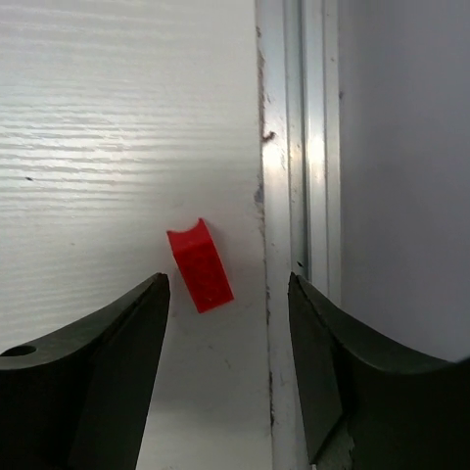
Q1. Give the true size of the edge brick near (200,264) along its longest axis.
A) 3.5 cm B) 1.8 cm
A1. A)

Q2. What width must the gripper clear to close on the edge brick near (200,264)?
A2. 1.7 cm

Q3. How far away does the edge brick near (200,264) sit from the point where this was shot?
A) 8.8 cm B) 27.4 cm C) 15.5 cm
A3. C)

